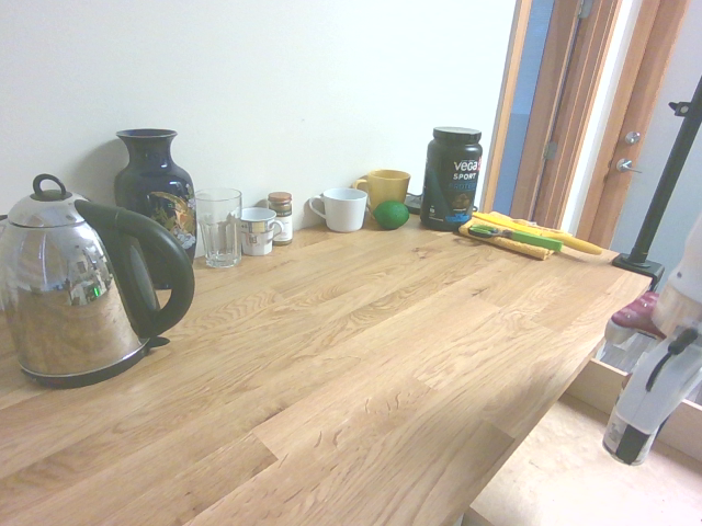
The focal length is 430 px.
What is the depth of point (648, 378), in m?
0.391
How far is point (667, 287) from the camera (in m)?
0.431
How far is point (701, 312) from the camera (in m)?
0.396
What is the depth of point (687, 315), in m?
0.407
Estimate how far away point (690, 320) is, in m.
0.405
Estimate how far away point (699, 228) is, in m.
0.396
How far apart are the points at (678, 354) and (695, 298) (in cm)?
5.4
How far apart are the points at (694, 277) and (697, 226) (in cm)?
4.8
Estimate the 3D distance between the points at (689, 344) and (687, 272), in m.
0.068
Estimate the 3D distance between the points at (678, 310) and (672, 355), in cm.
5.6
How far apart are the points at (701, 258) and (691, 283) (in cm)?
2.6
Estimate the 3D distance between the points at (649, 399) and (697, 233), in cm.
16.0
